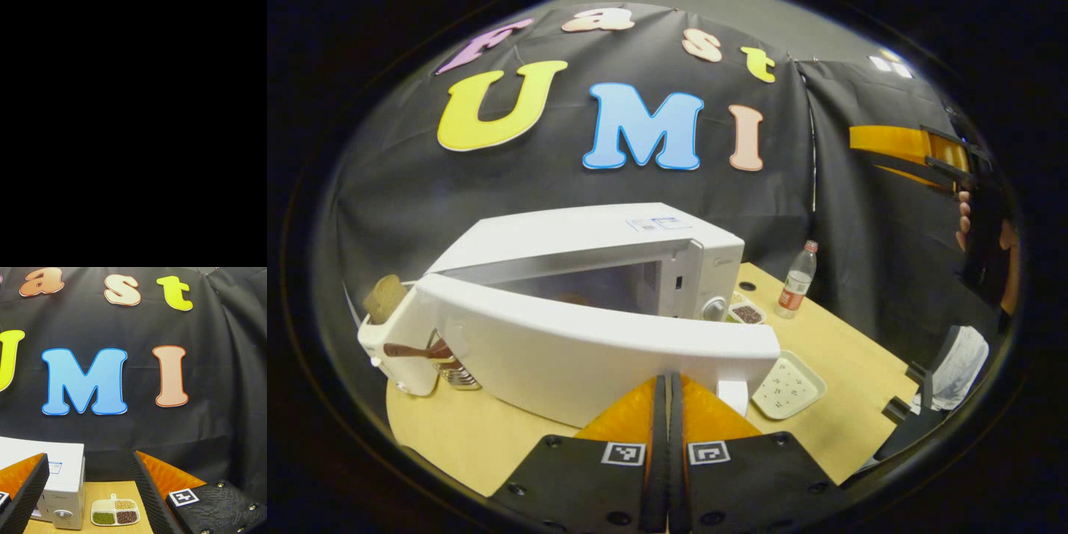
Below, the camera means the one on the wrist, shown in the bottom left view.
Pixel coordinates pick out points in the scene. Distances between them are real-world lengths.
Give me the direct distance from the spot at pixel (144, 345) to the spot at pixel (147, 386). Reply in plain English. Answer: I get 19.4 cm.
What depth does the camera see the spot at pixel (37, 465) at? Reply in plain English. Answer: 11.1 cm, roughly.
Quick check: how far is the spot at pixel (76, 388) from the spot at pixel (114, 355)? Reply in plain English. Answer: It comes to 21.8 cm.
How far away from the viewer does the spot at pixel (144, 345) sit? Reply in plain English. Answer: About 68.0 cm from the camera.
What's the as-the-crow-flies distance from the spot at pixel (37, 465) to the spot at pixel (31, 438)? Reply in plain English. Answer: roughly 57.5 cm
